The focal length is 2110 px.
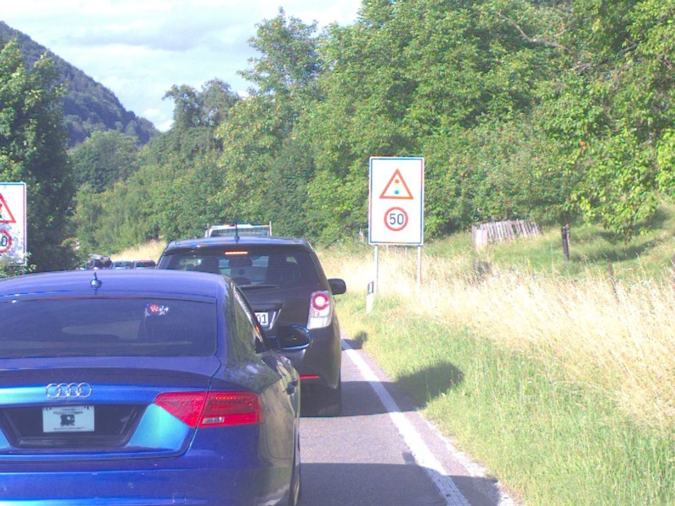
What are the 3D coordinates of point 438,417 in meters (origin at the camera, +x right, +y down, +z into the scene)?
(0.89, 1.44, 18.62)

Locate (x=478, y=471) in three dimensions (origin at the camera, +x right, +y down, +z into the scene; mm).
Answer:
(943, 1458, 14120)

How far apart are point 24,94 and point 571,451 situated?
44.6 m

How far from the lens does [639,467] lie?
12118 mm

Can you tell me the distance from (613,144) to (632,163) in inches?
24.4

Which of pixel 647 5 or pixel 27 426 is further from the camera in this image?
pixel 647 5

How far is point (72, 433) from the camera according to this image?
28.0ft

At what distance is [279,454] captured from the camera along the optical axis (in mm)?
8710

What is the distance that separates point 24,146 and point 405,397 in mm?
37075

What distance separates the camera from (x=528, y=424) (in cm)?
1591

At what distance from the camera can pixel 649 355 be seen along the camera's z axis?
611 inches

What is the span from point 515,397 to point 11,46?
4141cm

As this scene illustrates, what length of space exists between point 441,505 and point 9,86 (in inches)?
1783

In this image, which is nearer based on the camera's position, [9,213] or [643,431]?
[643,431]

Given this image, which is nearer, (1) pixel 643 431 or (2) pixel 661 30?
(1) pixel 643 431

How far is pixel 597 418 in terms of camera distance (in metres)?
15.5

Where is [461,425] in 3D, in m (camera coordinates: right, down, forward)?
(1.03, 1.42, 17.43)

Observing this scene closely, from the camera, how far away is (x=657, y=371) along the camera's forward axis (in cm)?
1632

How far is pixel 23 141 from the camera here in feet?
187

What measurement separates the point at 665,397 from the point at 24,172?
42.1m

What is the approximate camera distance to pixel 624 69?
89.8ft

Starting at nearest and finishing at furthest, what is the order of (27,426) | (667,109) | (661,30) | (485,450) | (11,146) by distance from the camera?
1. (27,426)
2. (485,450)
3. (661,30)
4. (667,109)
5. (11,146)

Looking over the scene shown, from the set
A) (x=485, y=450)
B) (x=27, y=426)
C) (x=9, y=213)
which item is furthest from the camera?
(x=9, y=213)
